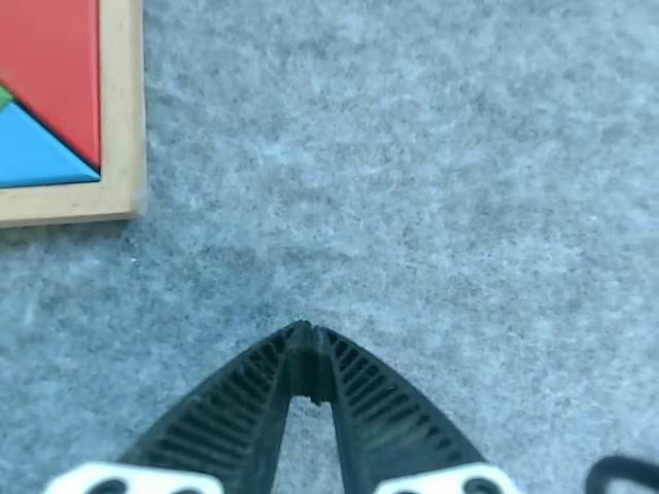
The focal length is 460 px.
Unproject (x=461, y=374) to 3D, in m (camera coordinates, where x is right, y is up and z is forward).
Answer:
(0.034, -0.035, 0.130)

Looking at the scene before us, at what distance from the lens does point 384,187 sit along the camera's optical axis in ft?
0.447

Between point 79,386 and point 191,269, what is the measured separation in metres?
0.043

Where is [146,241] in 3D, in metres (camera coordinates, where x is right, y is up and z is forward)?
(-0.055, 0.002, 0.133)

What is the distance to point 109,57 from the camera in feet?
0.435

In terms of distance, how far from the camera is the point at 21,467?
0.405 feet

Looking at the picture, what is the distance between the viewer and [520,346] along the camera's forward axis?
0.429 feet

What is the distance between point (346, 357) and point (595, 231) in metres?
0.084

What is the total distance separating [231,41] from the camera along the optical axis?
0.141 meters

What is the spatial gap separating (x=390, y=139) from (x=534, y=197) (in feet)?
0.149

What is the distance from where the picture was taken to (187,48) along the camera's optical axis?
141mm

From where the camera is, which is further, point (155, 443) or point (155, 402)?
point (155, 402)

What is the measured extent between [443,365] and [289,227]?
0.058 metres

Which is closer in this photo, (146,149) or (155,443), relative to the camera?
(155,443)

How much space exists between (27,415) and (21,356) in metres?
0.016

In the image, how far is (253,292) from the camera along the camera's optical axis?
0.131 meters

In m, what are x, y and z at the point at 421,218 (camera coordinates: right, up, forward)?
(0.024, 0.008, 0.135)

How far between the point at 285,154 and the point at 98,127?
5.2cm

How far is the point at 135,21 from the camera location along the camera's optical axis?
0.138 metres

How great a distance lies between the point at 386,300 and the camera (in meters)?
0.132

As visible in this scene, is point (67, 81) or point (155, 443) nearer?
point (155, 443)
